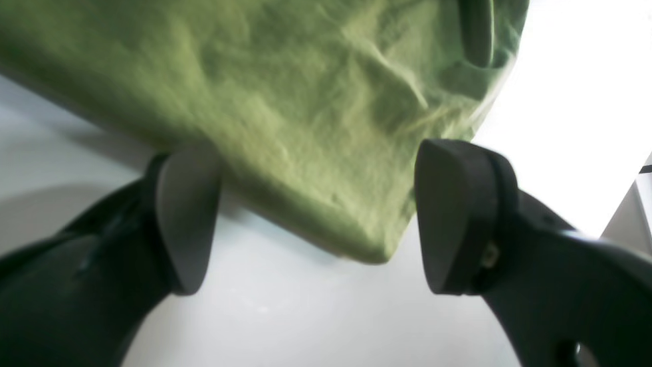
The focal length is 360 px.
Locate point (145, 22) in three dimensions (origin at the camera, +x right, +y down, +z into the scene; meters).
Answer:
(-0.066, -0.059, 0.133)

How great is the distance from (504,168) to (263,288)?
0.386ft

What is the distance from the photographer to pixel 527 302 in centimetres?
7.3

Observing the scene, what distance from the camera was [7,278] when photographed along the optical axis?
52 mm

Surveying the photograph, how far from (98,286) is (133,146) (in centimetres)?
8.2

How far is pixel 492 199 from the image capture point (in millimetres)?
75

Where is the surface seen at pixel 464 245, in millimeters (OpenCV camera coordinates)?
(30, 13, 77)

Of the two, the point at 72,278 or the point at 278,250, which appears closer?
the point at 72,278

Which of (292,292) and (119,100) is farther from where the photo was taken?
(292,292)

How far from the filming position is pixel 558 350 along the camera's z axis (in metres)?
0.067

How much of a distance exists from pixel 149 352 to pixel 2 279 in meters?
0.097

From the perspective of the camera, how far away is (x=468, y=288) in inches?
3.28

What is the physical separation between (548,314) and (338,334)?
12.8 centimetres

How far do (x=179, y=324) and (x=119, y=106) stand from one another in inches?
3.31

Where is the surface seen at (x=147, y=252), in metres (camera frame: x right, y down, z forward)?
(-0.039, 0.015, 0.078)

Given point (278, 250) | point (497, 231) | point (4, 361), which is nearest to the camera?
point (4, 361)

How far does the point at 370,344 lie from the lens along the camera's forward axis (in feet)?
0.623

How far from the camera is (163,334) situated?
0.136 metres

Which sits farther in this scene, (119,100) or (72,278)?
(119,100)

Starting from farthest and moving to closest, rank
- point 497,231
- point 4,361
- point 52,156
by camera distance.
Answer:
point 52,156
point 497,231
point 4,361

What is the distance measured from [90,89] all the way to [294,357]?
0.136 m

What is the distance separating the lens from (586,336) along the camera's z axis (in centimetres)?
6.1

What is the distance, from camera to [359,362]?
0.605 feet
